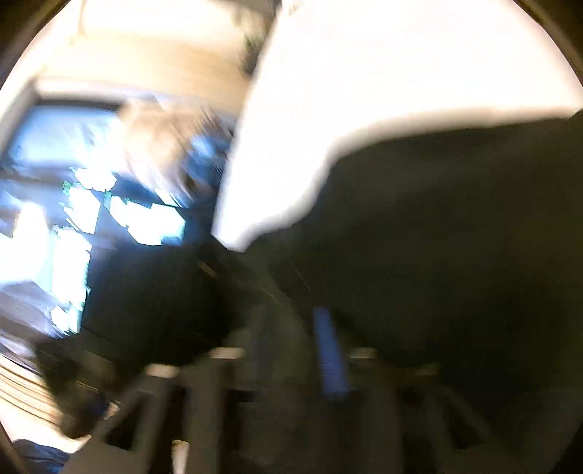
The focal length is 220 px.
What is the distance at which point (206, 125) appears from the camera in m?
1.037

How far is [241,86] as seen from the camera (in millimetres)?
1502

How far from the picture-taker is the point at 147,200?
125.9 cm

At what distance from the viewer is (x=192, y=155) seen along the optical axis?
1.117 m

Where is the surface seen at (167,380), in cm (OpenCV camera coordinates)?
(-4.9, 5.1, 6.7)

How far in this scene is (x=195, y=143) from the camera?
107.0 centimetres

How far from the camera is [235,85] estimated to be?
148.0 centimetres

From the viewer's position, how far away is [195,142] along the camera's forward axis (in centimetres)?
107.2

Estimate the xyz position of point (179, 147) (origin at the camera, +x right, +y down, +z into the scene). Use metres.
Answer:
(-0.587, -0.552, 0.965)

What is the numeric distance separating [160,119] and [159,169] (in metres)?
0.295

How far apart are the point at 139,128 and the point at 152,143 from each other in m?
0.144

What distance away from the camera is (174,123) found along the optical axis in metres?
0.931

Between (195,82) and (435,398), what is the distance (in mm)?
2098

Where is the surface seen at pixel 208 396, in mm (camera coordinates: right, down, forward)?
(-29, 50, 61)

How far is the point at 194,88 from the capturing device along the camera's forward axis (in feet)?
4.294
